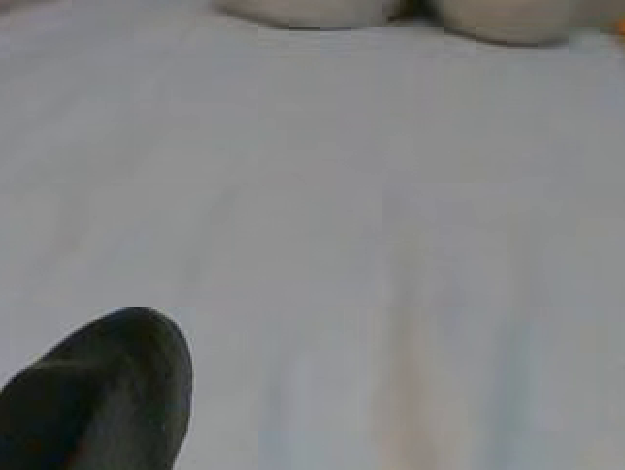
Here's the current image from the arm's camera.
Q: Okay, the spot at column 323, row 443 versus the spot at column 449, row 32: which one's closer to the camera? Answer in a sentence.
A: Weighing the spot at column 323, row 443 against the spot at column 449, row 32 for camera distance, the nearer is the spot at column 323, row 443.
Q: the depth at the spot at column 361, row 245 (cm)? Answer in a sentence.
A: The z-distance from the camera to the spot at column 361, row 245 is 48.3 centimeters.
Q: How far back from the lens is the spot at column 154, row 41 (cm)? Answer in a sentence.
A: Looking through the camera, the spot at column 154, row 41 is about 86.6 centimeters away.
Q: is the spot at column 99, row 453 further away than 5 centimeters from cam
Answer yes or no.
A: yes
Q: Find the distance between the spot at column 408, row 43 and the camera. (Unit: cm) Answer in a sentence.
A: The camera sees the spot at column 408, row 43 at a depth of 91.7 centimeters.
